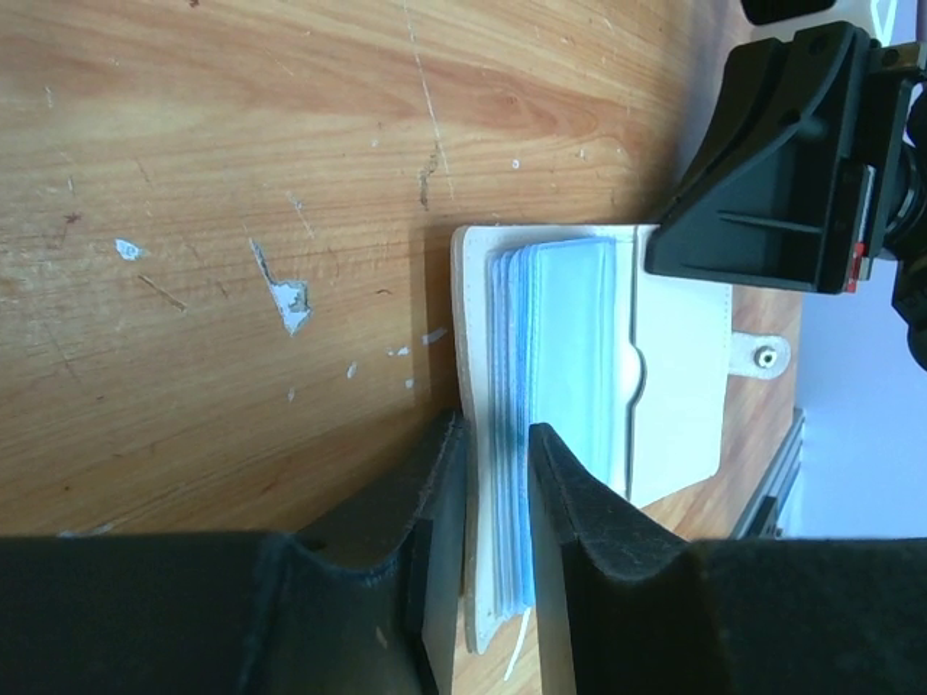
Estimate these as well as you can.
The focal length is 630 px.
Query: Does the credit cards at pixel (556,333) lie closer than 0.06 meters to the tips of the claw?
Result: Yes.
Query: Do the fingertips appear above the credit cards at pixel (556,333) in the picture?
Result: No.
